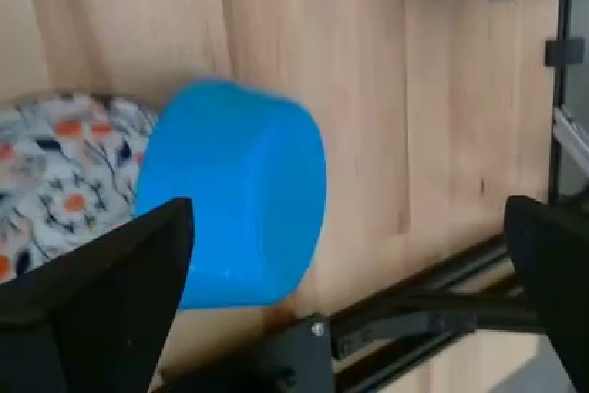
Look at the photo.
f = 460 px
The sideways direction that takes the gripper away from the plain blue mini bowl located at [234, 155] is right.
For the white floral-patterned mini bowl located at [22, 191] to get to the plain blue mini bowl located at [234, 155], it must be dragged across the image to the right.
